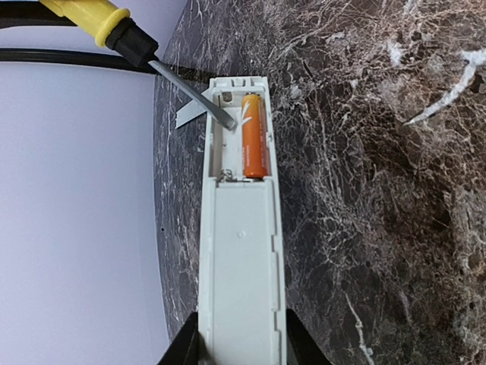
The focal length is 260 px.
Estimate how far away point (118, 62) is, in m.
0.660
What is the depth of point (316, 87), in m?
0.157
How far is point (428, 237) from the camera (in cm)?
9.2
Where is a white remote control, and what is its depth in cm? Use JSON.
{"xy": [239, 251], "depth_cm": 8.6}
